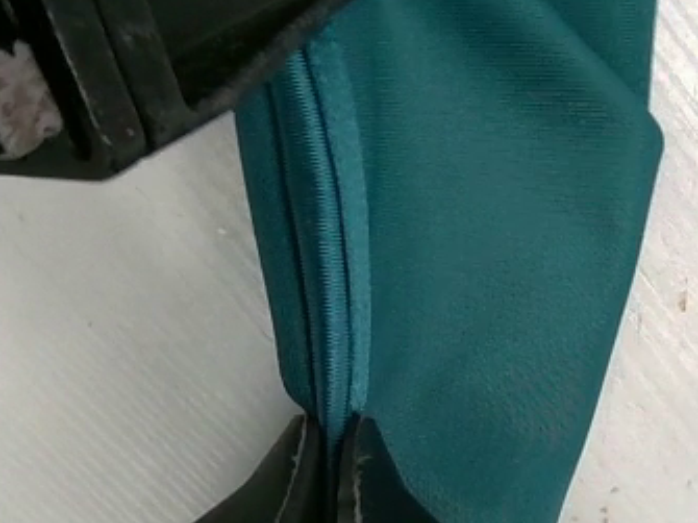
Q: Point (98, 286) closer than 10 centimetres to the lens?
A: No.
Q: How far into the scene is point (19, 13), counting from the camera? A rough figure will do. Don't use digits.
A: Eight centimetres.
Q: What's the spatial distance between point (638, 465) and point (144, 357)? A rough figure will do. Don't use digits.
A: Twelve centimetres.
Q: what depth is point (467, 438) at
A rough figure will do. Don't use digits.
A: Eighteen centimetres.
